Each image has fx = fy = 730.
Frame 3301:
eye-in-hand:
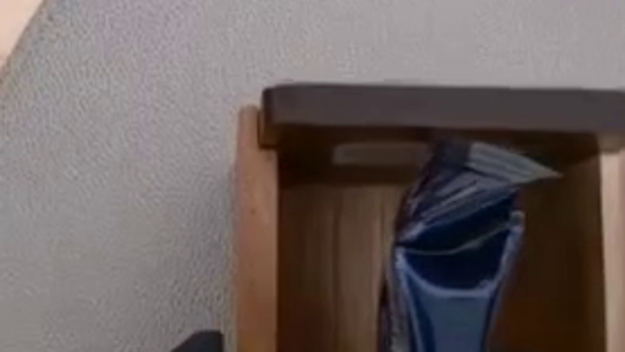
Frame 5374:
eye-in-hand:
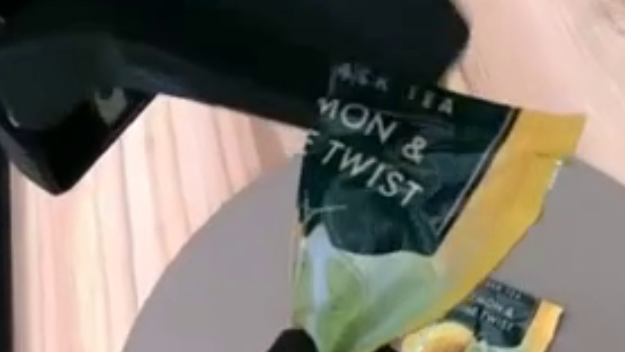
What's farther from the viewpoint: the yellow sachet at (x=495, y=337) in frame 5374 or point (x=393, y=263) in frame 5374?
the yellow sachet at (x=495, y=337) in frame 5374
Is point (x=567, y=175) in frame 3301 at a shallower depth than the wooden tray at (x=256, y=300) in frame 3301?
nope
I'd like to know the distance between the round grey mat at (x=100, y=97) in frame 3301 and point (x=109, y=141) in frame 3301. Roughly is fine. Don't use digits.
one centimetre
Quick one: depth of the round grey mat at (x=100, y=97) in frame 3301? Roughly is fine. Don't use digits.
nineteen centimetres
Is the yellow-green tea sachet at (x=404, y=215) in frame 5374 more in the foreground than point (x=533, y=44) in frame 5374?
yep
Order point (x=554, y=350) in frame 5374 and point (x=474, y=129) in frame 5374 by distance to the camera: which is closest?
point (x=474, y=129) in frame 5374
